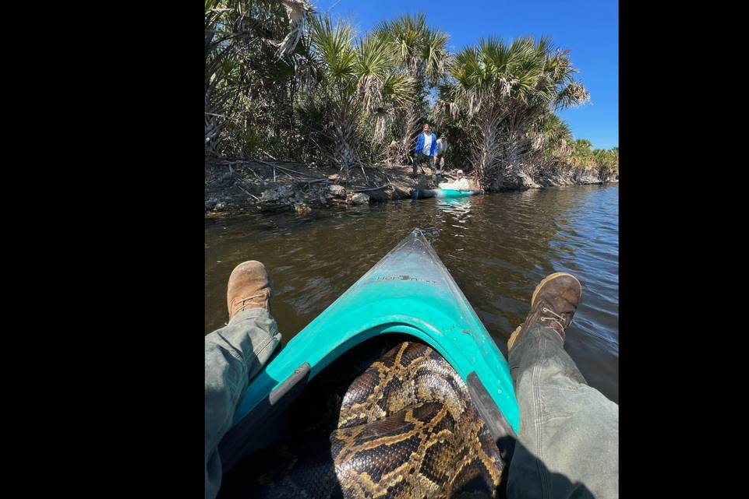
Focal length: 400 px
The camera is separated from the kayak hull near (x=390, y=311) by 91.0 centimetres.
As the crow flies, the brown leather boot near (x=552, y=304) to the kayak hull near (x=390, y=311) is 52.3 centimetres.
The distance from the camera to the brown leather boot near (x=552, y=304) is 115.7 centimetres.
